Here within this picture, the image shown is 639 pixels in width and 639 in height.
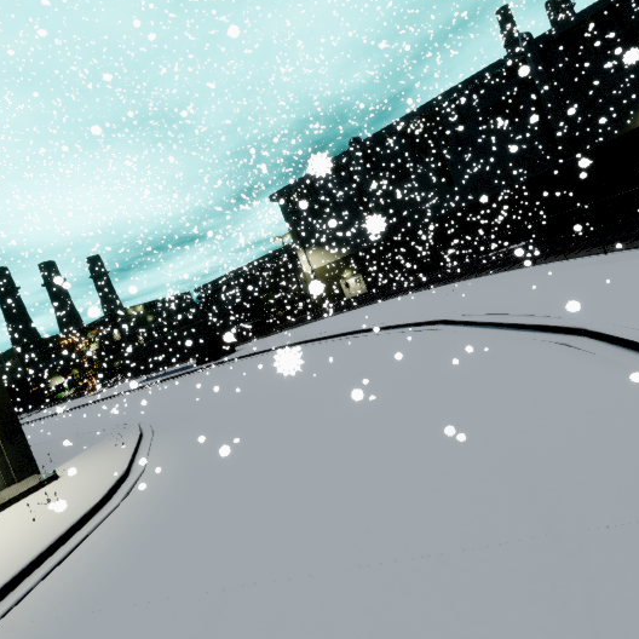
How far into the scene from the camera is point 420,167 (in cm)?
3736

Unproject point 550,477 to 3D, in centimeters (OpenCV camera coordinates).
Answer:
(269, 184, 475)

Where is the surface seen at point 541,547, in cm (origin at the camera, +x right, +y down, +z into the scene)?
(209, 215, 386)

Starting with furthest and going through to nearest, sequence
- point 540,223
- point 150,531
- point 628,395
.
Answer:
point 540,223
point 150,531
point 628,395

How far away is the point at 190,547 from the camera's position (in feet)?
20.0

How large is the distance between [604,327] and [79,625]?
9995 mm

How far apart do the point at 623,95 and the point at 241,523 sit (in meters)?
41.7

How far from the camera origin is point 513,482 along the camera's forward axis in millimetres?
4890

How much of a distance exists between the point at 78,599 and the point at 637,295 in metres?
12.2

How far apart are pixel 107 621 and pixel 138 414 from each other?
58.0 ft

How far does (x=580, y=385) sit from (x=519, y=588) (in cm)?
418

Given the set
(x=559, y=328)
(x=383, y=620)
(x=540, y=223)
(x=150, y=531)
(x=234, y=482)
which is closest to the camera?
(x=383, y=620)

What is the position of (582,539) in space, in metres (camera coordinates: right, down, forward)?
(2.43, 2.02, 3.79)

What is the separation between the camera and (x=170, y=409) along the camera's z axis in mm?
18882

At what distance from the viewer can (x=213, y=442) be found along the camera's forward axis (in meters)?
11.0

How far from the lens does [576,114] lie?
32.5m

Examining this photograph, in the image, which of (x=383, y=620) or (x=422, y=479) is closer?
(x=383, y=620)

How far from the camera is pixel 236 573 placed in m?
5.12

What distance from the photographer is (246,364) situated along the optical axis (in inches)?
970

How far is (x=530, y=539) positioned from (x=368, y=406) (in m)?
5.39

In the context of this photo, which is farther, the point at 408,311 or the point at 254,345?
the point at 254,345

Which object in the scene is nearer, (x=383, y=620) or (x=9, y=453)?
(x=383, y=620)

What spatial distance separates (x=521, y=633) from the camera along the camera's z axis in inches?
125
